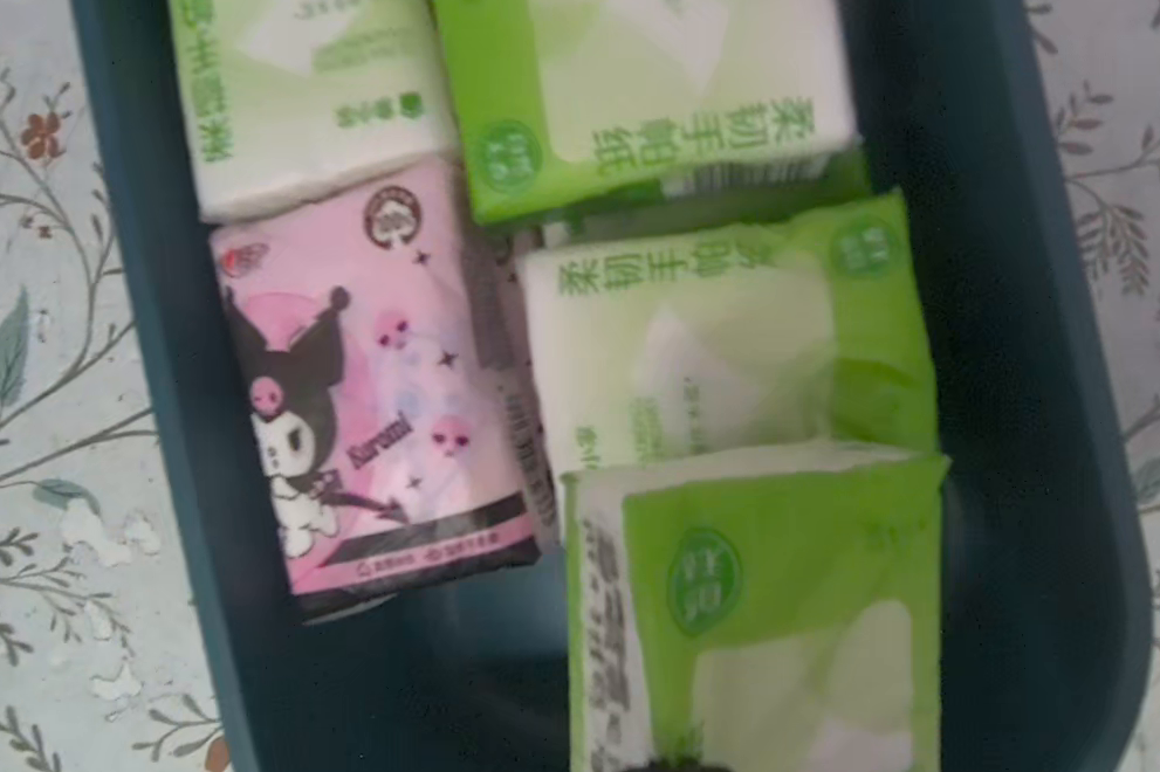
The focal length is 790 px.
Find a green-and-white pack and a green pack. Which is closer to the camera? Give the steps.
Green-and-white pack: pixel (741, 598), depth ~ 9.2 cm
Green pack: pixel (741, 335), depth ~ 13.5 cm
Comparison: 9.2 < 13.5
Answer: green-and-white pack
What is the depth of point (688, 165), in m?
0.141
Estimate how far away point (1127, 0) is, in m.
0.189
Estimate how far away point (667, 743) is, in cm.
8.8
